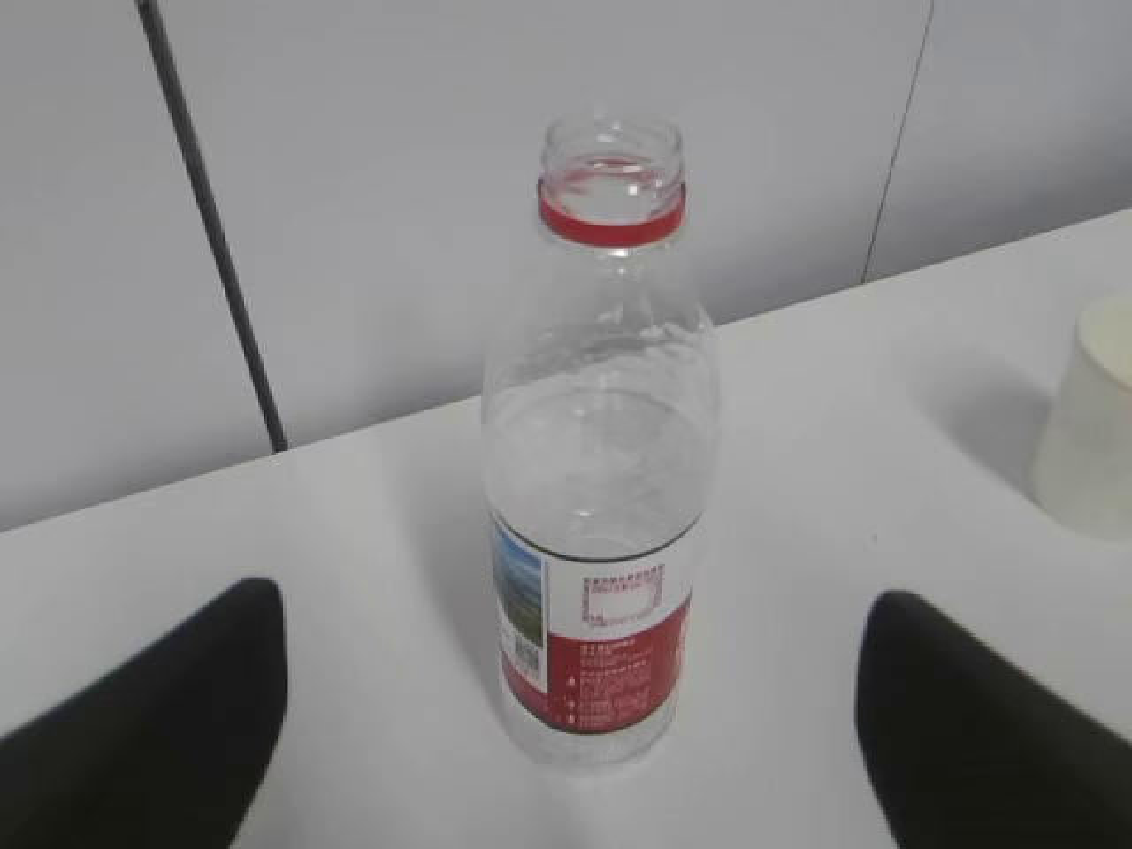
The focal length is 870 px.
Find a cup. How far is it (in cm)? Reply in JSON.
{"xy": [1088, 434], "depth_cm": 35.7}
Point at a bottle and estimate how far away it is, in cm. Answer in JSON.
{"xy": [602, 513], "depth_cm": 21.5}
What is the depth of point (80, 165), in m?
0.328
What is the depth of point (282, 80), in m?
0.344
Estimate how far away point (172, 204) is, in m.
0.350
